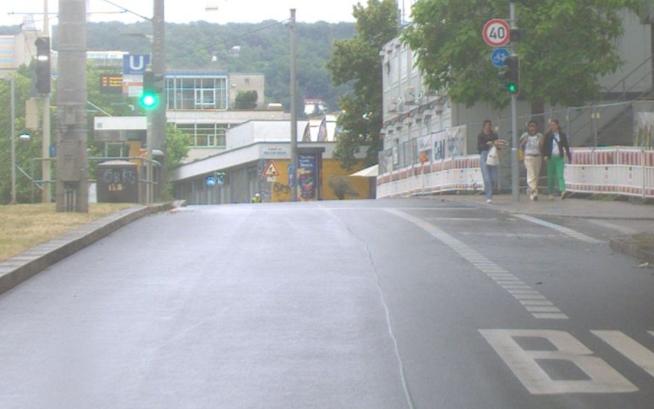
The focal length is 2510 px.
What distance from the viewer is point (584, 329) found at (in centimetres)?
1660

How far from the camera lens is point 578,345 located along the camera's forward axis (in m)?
15.5

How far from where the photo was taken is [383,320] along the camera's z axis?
1698 centimetres

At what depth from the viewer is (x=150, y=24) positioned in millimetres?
65118

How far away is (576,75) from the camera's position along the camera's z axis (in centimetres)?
6759

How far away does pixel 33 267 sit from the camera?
21.3 metres

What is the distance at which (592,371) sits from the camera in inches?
549

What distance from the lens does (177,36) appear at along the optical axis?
213ft

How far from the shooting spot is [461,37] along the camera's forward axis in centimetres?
6945
